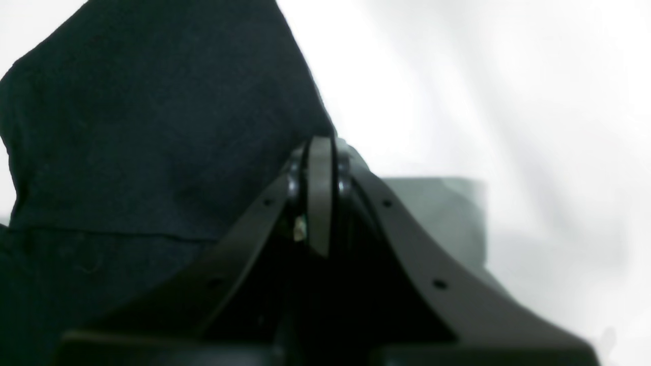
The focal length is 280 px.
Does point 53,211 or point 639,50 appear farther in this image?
point 53,211

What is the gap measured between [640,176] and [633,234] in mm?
23

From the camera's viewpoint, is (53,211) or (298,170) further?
(53,211)

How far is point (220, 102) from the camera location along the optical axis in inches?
5.22

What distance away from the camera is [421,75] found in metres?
0.12

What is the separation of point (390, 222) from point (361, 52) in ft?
0.27

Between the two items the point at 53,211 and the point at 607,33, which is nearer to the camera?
the point at 607,33

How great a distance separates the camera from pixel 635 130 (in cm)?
10.2

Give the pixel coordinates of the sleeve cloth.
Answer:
[152,126]

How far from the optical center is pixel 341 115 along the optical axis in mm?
126

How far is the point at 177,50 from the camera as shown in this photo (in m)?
0.14

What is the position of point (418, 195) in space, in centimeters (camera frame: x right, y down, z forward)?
(4.0, 0.5, 12.2)

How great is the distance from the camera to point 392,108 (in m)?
0.12

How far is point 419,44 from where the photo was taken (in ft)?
0.39

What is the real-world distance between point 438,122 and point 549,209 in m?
0.06

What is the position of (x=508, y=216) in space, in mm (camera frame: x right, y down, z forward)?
(75, 14, 115)

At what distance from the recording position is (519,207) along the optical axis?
11.3cm

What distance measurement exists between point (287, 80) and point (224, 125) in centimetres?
3.8
